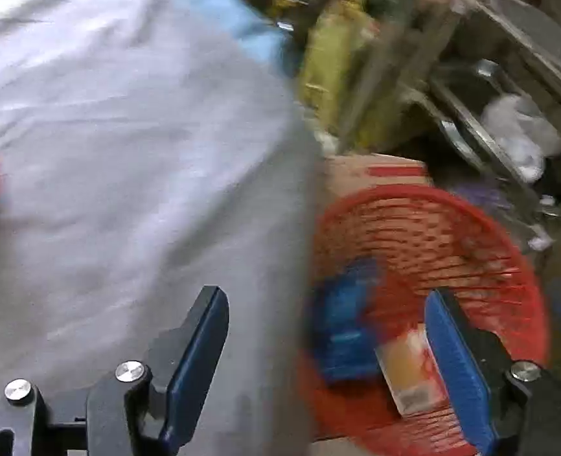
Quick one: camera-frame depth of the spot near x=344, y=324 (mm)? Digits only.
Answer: 354
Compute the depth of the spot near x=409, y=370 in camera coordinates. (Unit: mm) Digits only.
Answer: 334
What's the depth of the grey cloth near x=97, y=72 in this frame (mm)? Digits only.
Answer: 285
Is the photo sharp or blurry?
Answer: The photo is blurry, with much of the scene lacking fine detail.
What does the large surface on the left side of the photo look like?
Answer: It is a broad surface covered with plain grey fabric.
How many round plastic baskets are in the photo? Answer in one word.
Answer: One
